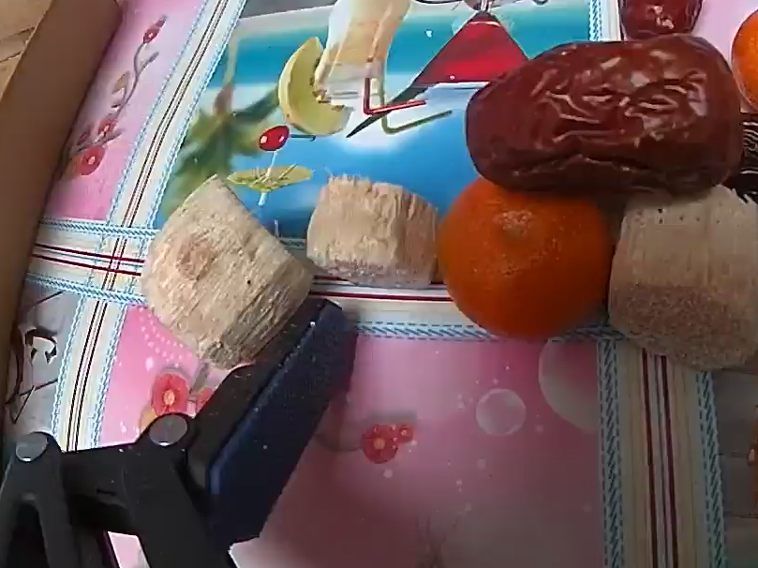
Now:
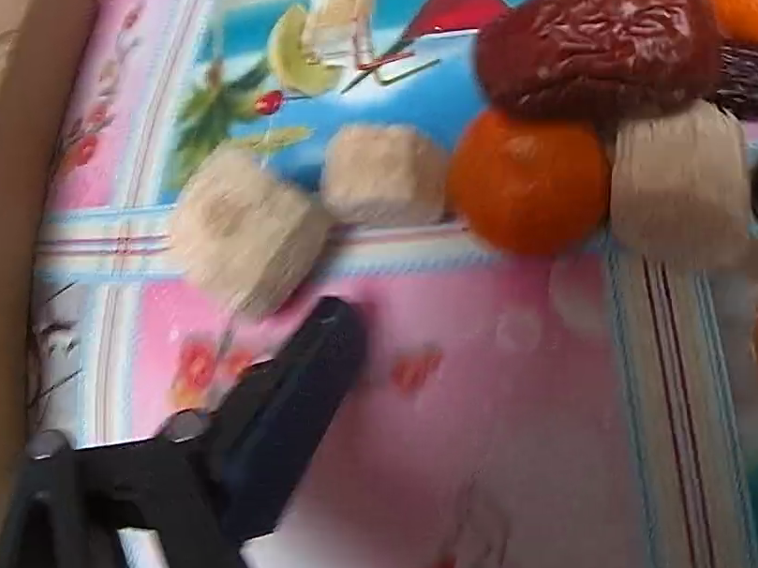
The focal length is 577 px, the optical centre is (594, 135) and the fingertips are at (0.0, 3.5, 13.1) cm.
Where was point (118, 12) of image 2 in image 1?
[140, 24]
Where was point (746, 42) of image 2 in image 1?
out of view
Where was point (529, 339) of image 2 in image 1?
[511, 422]
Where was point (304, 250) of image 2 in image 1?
[282, 301]
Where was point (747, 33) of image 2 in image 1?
out of view
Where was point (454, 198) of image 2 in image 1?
[442, 266]
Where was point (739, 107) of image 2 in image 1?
out of view
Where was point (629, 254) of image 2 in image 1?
[627, 344]
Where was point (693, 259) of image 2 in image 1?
[697, 355]
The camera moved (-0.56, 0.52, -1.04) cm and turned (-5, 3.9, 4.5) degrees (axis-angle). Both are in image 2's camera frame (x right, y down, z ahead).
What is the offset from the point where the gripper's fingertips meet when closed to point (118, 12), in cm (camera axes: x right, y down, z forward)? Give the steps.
Match in image 1: (140, 24)
Lens distortion: too large to triangulate
Estimated depth ~ 16.7 cm
Right of the camera ~ -18.9 cm
Down from the camera ~ -4.9 cm
Offset = (right, down, depth) - fingertips = (-18.9, -4.9, 16.7) - (0.0, 3.5, 13.1) = (-18.9, -8.4, 3.6) cm
Would closing now pinch that exact spot? no
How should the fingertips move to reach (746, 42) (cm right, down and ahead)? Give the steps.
Match in image 1: out of view, so can't triangulate
Estimated depth ~ 13.8 cm
Right of the camera ~ 3.8 cm
Down from the camera ~ -2.3 cm
Offset = (right, down, depth) - fingertips = (3.8, -2.3, 13.8) - (0.0, 3.5, 13.1) = (3.8, -5.8, 0.7) cm
Would closing now pinch that exact spot? no
